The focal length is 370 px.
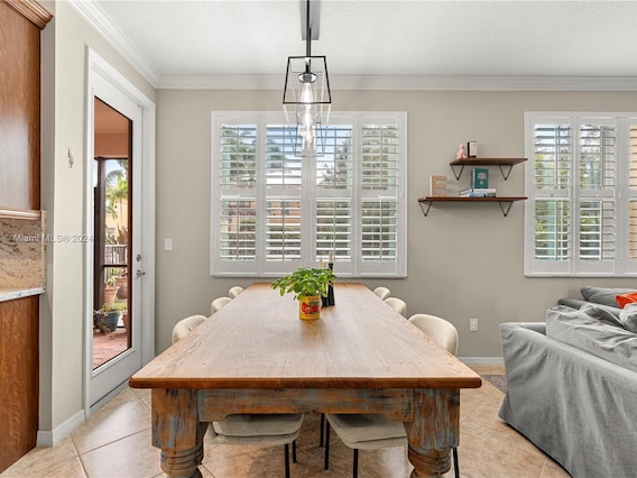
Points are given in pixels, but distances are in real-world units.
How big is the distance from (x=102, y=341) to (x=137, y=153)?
166 centimetres

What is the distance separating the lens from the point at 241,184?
3563mm

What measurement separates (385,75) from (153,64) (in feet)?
6.91

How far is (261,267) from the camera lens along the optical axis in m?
3.56

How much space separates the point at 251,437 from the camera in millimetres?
1447

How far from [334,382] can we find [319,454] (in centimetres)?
122

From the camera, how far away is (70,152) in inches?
90.9

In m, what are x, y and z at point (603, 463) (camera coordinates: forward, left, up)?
(1.67, -1.25, -0.98)

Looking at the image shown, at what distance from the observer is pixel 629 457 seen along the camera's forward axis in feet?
5.11

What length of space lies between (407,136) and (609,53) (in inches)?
66.9

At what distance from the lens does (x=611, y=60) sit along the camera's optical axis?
3268 mm

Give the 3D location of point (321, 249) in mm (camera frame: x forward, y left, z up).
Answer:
(3582, -24, -101)

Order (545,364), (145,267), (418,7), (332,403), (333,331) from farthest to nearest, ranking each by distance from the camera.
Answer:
1. (145,267)
2. (418,7)
3. (545,364)
4. (333,331)
5. (332,403)

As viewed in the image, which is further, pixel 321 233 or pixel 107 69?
pixel 321 233

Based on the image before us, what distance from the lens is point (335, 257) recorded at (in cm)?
359

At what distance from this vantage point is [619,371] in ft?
5.40

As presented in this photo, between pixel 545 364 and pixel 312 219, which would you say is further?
pixel 312 219

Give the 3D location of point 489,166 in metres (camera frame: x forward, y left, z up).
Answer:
(3.61, -1.63, 0.69)

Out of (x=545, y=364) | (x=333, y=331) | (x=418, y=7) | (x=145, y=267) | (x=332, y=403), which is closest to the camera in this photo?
(x=332, y=403)

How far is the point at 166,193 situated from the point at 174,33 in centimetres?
139

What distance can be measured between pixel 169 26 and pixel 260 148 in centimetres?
123

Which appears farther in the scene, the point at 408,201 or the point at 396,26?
the point at 408,201

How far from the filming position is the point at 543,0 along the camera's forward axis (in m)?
2.45
